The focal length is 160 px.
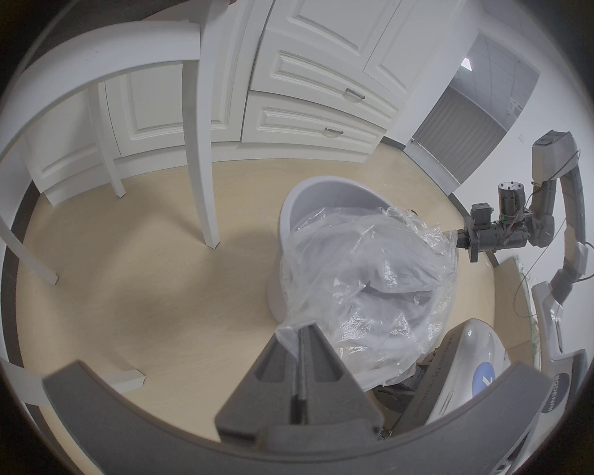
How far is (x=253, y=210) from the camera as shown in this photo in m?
0.452

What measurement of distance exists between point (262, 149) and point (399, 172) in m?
1.221

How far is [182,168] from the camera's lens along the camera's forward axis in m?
0.458

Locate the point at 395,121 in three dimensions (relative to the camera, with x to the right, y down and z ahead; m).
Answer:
(0.552, -0.649, 0.680)

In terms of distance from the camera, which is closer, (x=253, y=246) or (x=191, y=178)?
(x=191, y=178)

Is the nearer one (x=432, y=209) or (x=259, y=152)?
(x=259, y=152)

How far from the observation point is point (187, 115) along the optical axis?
0.127 meters

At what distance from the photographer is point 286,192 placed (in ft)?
1.785

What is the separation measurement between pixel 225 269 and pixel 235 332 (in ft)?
0.447

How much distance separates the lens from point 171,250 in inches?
12.21

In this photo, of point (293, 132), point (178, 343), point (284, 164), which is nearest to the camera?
point (178, 343)

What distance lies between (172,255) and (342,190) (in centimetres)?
37.4

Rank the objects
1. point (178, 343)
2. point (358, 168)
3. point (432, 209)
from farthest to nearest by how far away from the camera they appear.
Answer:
point (432, 209)
point (358, 168)
point (178, 343)

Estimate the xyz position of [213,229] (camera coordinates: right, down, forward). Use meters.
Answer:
(-0.167, -0.018, 0.299)

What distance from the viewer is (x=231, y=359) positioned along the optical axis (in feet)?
0.792

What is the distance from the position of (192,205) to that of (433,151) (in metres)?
6.774

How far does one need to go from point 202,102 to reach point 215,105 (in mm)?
356

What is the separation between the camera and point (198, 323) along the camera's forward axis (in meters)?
0.256

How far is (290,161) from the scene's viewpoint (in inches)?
26.23

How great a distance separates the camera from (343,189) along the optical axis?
241 millimetres

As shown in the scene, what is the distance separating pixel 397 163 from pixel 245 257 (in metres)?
1.673

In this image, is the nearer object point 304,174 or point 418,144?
point 304,174

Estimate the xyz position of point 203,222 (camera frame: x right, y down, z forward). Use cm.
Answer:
(-17.6, -3.0, 27.7)
